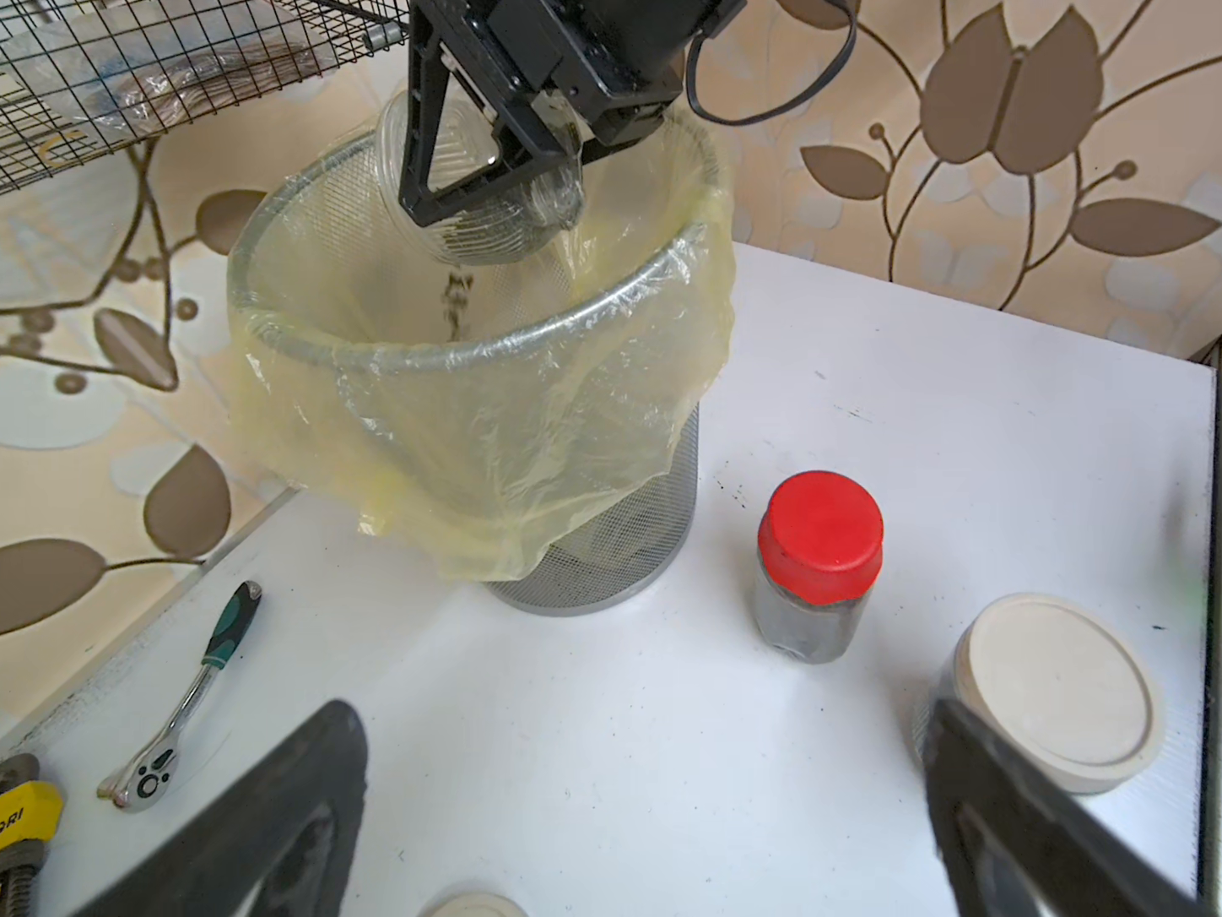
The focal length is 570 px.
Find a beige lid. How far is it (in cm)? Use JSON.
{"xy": [1064, 690], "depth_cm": 25.9}
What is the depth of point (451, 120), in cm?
25.7
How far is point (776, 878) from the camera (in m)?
0.325
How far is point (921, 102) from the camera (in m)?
0.589
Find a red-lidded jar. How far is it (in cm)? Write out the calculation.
Position in the image: (823, 518)
Edge pixels: (758, 542), (871, 587)
Size in the image = √((871 − 758)² + (587 − 542)²) = 122 px
Real size ≈ 6.6 cm
Distance from the camera = focal length × real size ÷ size in the image = 570 × 6.6 ÷ 122 = 30.8 cm
